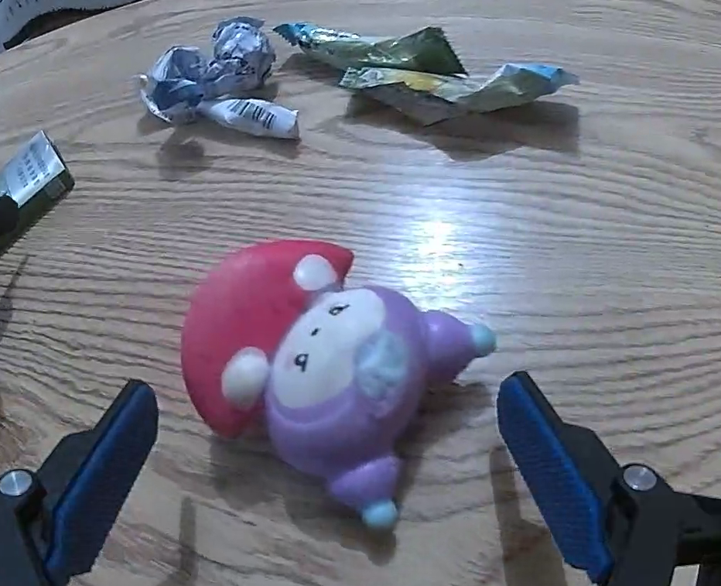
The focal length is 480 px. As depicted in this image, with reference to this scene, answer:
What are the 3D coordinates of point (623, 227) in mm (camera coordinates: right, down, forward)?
(101, -23, 161)

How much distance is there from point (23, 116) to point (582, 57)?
15.16 inches

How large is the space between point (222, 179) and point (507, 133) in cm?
12.8

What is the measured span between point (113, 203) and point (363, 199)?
0.123 m

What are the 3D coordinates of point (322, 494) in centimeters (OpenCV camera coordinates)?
(-1.0, 5.9, 13.1)

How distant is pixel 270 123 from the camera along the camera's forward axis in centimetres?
19.9

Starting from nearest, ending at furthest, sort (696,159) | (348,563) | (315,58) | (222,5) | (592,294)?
(348,563), (592,294), (696,159), (315,58), (222,5)

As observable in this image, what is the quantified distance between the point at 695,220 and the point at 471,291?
0.337 ft

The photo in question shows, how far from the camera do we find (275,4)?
0.287 meters

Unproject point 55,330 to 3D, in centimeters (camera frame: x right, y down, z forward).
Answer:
(-13.0, 1.8, 17.3)

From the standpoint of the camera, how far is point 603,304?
0.147 m

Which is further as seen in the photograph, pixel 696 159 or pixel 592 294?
pixel 696 159

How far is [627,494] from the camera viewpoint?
0.071 m

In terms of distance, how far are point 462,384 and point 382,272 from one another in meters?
0.049

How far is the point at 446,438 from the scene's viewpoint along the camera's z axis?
134 millimetres

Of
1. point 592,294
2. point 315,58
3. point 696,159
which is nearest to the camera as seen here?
point 592,294

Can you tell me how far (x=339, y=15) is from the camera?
0.264m

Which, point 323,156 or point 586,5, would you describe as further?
point 586,5

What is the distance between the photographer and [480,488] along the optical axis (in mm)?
125

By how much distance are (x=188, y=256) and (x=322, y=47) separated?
0.127m

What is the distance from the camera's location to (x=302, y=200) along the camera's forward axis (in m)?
0.188

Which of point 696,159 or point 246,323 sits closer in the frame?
point 246,323

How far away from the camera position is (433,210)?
176 mm
